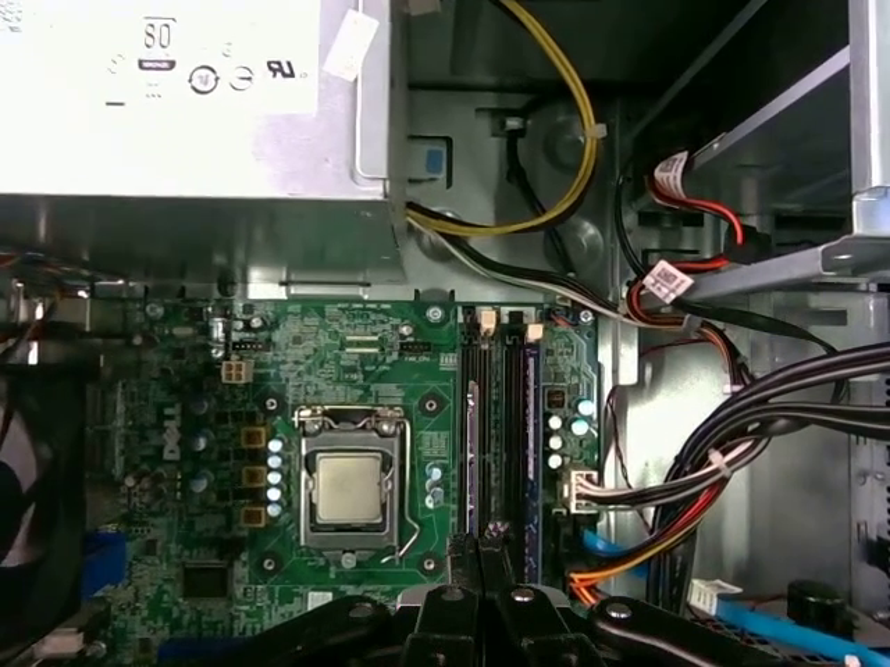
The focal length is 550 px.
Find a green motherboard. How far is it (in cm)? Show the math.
Location: (282, 438)
Opposite edges: (114, 483), (559, 473)
Size in the image = sqrt((559 - 114)^2 + (483 - 473)^2) = 445 px
Real size: about 20.7 cm
Depth = focal length * real size / size in the image = 550 * 20.7 / 445 = 25.6 cm
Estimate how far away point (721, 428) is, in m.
0.21
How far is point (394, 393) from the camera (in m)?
0.26
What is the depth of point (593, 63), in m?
0.25
